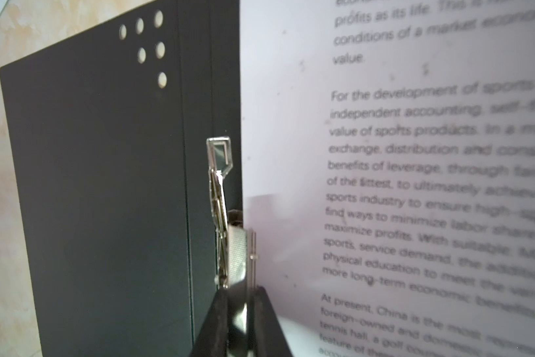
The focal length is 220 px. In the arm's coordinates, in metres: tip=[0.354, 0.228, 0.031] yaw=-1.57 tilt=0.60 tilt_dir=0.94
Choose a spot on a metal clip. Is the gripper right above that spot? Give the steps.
Metal clip: pixel (219, 181)
Where the gripper would land: (236, 299)
Error right in the picture ≈ -0.011 m
Error up in the picture ≈ 0.047 m
Picture right, in the arm's axes = (cos(yaw), sin(yaw)) = (cos(-1.57), sin(-1.57)) = (0.001, -1.000)
Picture up, in the arm's axes = (-sin(yaw), cos(yaw)) = (1.000, 0.001)
Move = error right × picture right + error up × picture up = -0.011 × (0.001, -1.000) + 0.047 × (1.000, 0.001) = (0.047, 0.011) m
Goal = tip + move = (0.354, 0.228) + (0.047, 0.011) = (0.401, 0.239) m
Length of the move = √(0.047² + 0.011²) = 0.048 m
Lined up (within 0.02 m)? 0.048 ≥ 0.02, so no
